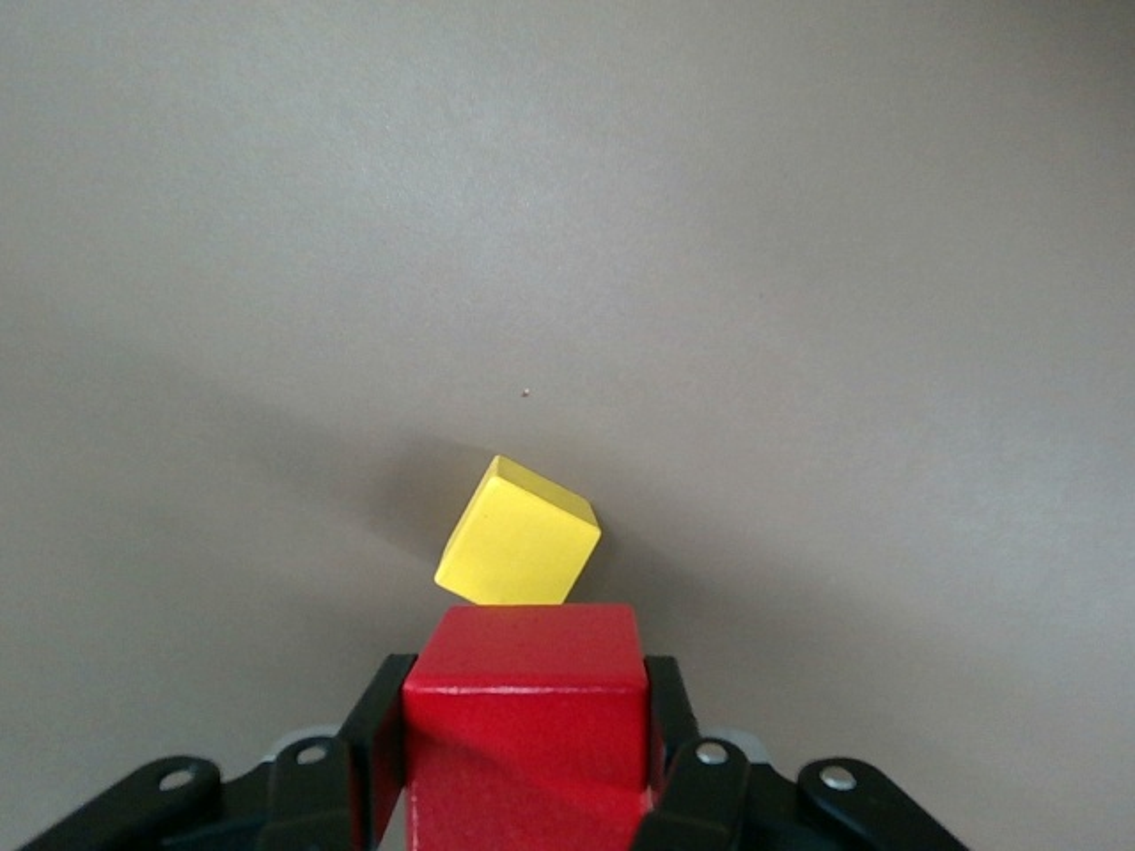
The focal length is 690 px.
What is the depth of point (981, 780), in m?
0.362
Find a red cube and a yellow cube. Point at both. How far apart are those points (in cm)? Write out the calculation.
Red cube: at (524, 718), depth ≈ 13.5 cm
Yellow cube: at (516, 534), depth ≈ 27.0 cm
Gap in the image plane ≈ 2.1 cm
Depth gap = 27.0 - 13.5 = 13.5 cm
Total distance = √(gap in the image plane² + depth gap²) = √(2.1² + 13.5²) = 13.7 cm
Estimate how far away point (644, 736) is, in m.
0.136
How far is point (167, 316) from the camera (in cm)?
29.2
